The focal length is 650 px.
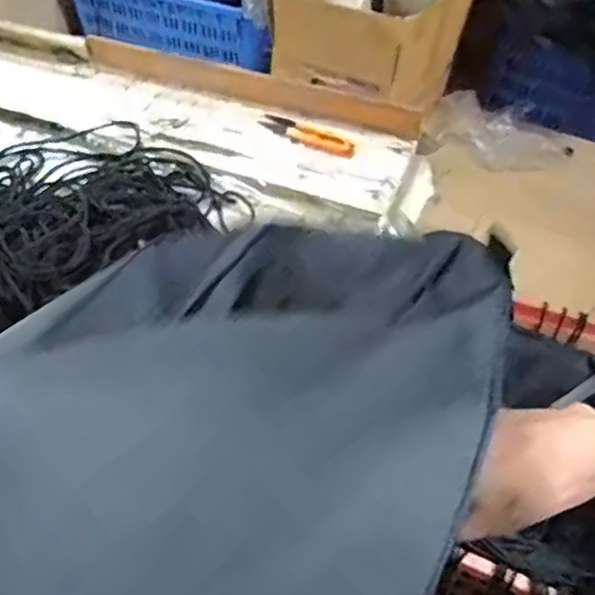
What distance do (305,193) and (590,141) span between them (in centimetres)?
142.9

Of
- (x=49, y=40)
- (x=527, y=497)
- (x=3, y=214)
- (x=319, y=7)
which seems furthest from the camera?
(x=319, y=7)

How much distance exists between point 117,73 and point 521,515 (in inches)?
23.14

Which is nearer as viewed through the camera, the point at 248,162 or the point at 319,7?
the point at 248,162

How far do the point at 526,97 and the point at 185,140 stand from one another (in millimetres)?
1451

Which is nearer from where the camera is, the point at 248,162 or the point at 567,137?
the point at 248,162

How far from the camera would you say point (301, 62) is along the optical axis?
1.502 m

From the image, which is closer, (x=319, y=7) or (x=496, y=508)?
(x=496, y=508)

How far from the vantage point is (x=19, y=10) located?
1.502 metres

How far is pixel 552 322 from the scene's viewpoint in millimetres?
1061

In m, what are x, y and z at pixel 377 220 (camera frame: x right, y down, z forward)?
(0.067, -0.066, 0.555)

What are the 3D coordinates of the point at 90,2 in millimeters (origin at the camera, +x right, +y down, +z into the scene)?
(-545, -778, 1618)

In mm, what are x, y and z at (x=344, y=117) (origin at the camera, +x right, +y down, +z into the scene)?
(44, -174, 621)

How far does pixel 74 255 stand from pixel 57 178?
132 mm

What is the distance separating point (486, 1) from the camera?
1.578 metres

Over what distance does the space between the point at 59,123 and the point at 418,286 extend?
0.415 metres

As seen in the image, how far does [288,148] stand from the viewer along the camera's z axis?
23.86 inches

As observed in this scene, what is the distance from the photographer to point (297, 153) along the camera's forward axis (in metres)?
0.601

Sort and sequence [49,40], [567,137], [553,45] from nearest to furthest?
[49,40], [553,45], [567,137]

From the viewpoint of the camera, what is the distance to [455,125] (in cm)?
186.9

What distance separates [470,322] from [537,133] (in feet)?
5.256

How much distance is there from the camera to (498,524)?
318 millimetres

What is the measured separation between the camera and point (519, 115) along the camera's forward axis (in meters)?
1.870
